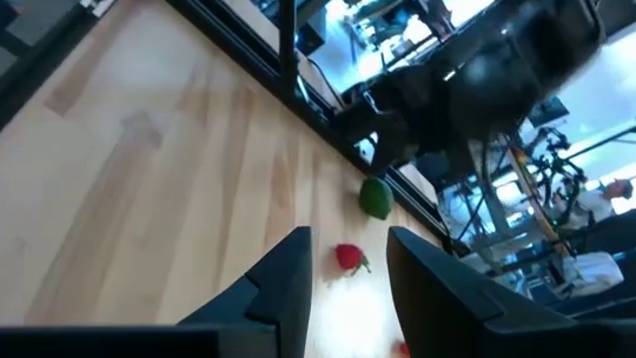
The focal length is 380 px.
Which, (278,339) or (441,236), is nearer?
(278,339)

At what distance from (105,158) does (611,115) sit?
15.982 ft

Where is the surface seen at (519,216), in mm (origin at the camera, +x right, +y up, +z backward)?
(1780, -327, -3360)

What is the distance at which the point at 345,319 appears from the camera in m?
0.442

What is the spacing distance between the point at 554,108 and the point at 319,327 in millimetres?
4525

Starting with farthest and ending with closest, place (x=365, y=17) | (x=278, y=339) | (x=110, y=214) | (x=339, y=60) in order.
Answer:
(x=365, y=17), (x=339, y=60), (x=110, y=214), (x=278, y=339)

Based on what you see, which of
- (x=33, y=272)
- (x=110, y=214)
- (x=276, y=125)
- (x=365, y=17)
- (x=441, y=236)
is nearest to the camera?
(x=33, y=272)

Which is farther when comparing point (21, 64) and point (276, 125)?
point (276, 125)

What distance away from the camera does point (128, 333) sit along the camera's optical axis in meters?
0.036

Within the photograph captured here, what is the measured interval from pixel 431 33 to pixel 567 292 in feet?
10.051

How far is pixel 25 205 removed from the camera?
0.241 meters

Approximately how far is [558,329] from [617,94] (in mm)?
5127

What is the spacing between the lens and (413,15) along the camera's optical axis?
161.33 inches

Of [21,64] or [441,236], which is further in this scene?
[441,236]

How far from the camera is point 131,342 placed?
3.5cm

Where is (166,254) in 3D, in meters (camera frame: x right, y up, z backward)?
(-0.119, -0.060, -0.303)

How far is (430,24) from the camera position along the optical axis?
4.130 meters

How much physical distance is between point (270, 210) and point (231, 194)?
0.054 m

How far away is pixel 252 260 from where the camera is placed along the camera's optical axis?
1.225 ft

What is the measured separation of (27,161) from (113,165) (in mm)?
58

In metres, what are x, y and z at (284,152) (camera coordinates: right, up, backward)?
(-0.044, 0.035, -0.509)

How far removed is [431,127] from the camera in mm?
438

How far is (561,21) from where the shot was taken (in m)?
0.343
